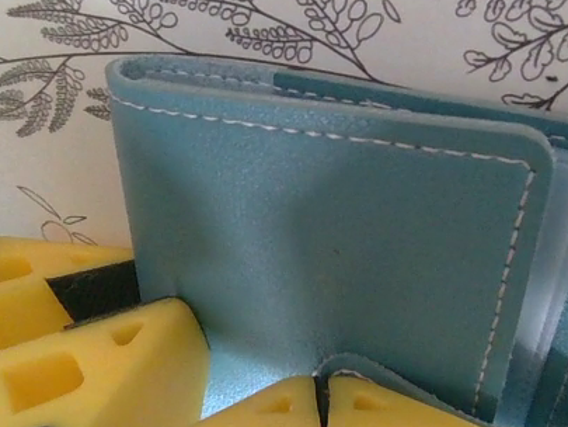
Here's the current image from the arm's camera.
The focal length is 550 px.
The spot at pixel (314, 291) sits 8.8 centimetres from the camera.
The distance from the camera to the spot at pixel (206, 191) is 8.6 centimetres.
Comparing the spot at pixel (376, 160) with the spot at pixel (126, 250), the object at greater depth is the spot at pixel (126, 250).
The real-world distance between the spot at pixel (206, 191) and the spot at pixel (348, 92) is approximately 2.7 centimetres.
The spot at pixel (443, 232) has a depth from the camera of 7.3 centimetres.
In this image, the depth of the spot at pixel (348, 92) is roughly 8.3 centimetres.
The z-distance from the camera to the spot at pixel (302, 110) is 7.2 centimetres.
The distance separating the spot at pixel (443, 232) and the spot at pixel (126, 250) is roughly 7.3 centimetres.
